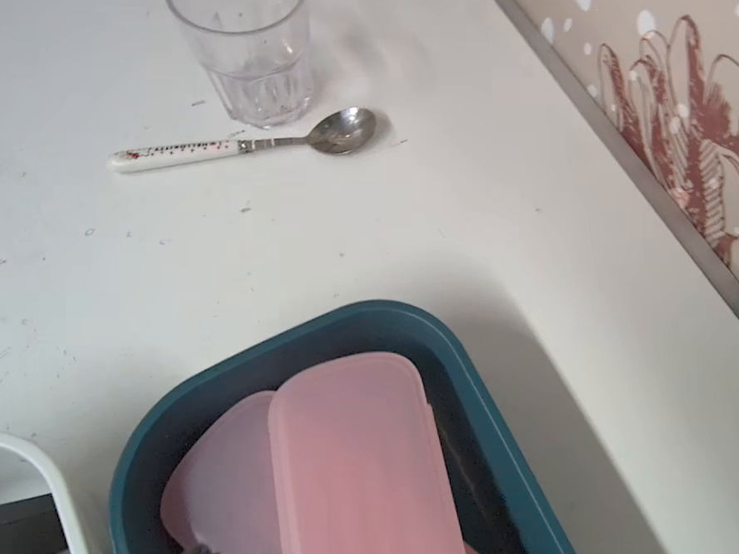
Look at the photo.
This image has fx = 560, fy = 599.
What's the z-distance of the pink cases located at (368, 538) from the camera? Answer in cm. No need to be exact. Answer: Roughly 26 cm from the viewpoint.
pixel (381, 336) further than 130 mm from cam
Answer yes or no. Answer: Yes
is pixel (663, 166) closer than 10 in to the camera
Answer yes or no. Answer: No
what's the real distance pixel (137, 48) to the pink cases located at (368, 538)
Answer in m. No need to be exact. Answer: Looks like 0.39 m.
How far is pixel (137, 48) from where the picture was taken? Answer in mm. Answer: Roughly 473 mm.
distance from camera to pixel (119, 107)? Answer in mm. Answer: Its depth is about 448 mm.
